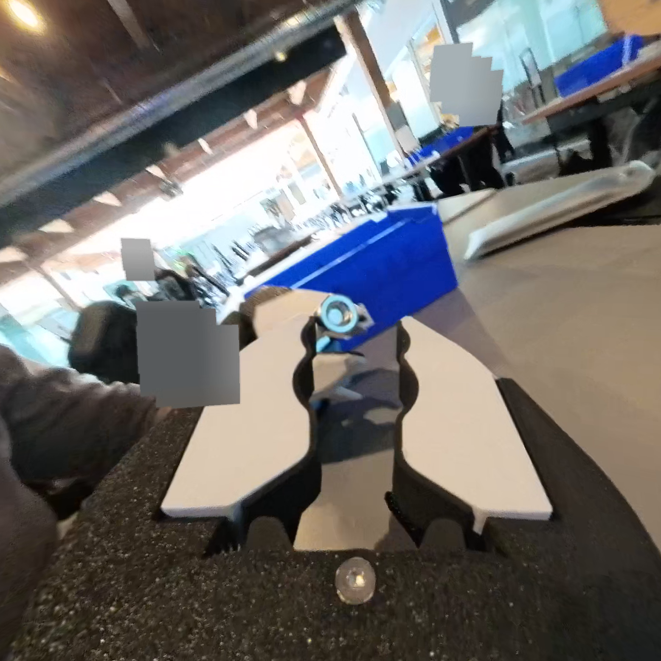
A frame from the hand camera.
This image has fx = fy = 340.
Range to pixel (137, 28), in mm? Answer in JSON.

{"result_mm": 3600}

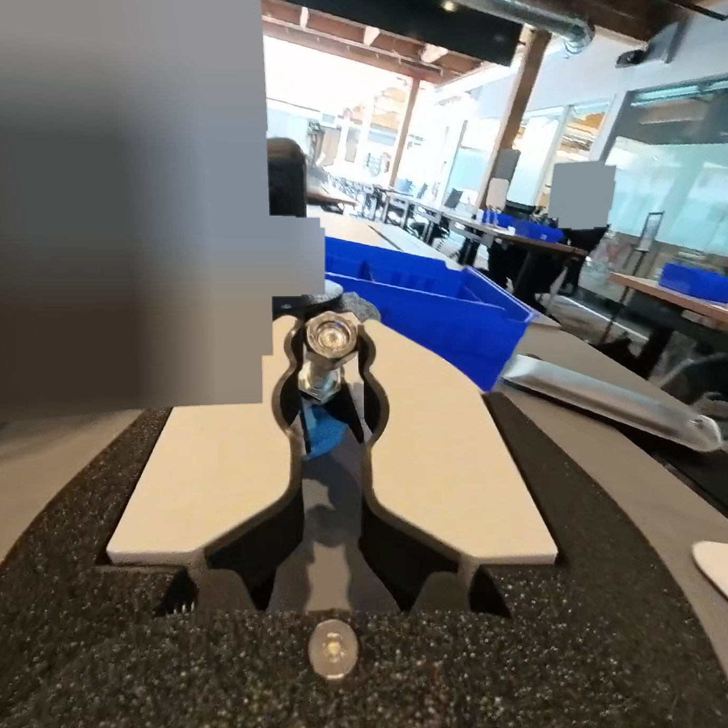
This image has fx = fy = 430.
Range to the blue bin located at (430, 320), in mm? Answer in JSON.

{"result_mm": 401}

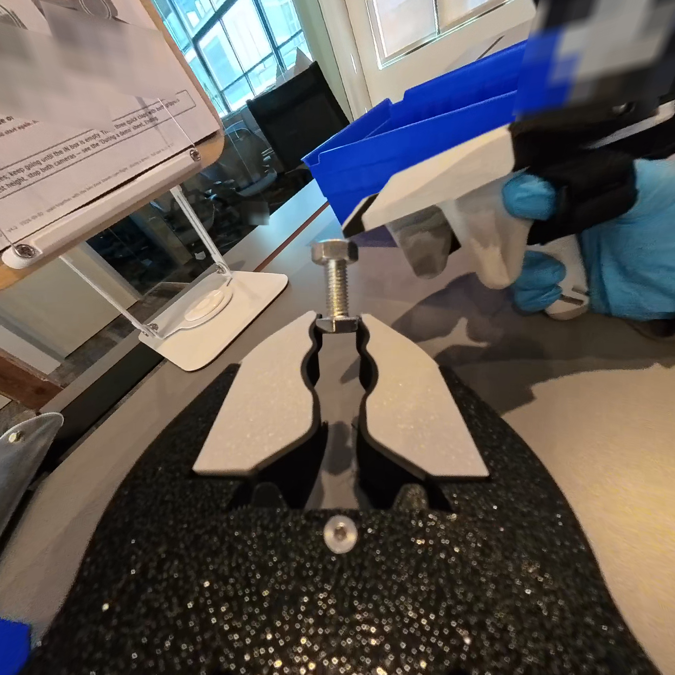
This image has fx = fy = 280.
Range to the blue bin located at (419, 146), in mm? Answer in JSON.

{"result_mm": 264}

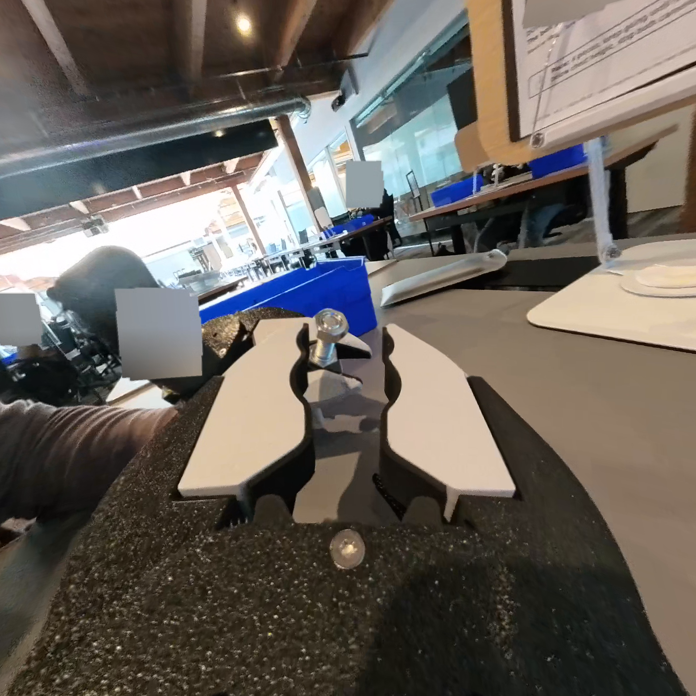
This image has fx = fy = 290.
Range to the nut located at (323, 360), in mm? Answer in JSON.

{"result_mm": 174}

